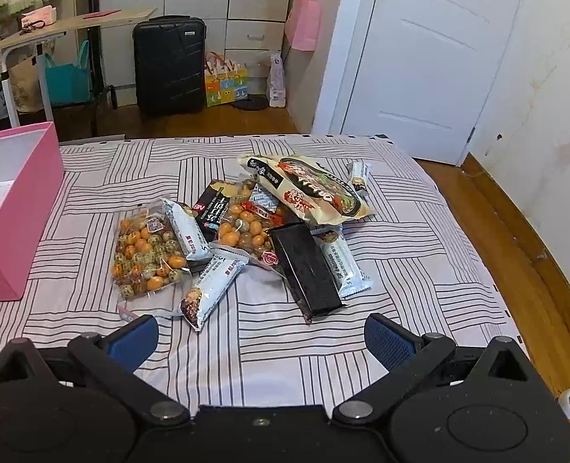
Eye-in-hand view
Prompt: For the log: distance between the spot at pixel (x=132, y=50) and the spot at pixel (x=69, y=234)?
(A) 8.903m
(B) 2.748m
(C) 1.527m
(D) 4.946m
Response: (C) 1.527m

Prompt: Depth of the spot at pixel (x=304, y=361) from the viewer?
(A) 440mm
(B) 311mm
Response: (B) 311mm

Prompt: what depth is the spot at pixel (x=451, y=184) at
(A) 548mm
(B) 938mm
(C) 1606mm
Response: (C) 1606mm

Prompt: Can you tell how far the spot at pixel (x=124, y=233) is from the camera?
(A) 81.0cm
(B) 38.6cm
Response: (B) 38.6cm

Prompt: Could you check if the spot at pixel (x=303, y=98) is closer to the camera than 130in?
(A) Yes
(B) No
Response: (A) Yes

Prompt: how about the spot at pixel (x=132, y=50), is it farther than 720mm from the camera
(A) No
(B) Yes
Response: (B) Yes

